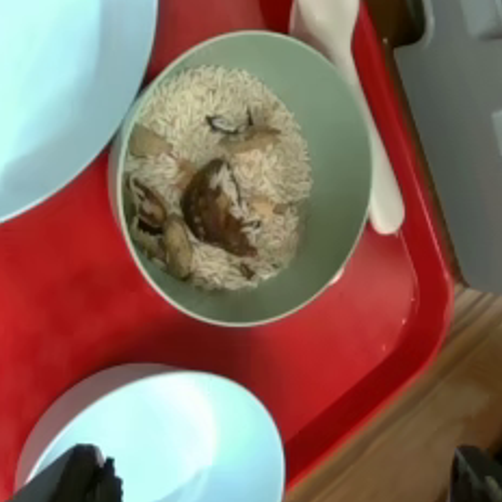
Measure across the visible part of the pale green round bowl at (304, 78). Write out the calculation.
True size ≈ 11.8 cm
Edges: (136, 260), (354, 97)
Size in the image = √((354 - 136)² + (260 - 97)²) = 272 px
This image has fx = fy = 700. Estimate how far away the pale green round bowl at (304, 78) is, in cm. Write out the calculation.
Depth = focal length · true size / size in the image = 700 · 11.8 / 272 = 30.4 cm
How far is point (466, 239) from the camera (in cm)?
41.2
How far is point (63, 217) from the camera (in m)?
0.292
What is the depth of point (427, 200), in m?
0.384
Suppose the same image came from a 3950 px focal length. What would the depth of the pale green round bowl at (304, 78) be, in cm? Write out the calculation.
Depth = focal length · true size / size in the image = 3950 · 11.8 / 272 = 171.4 cm
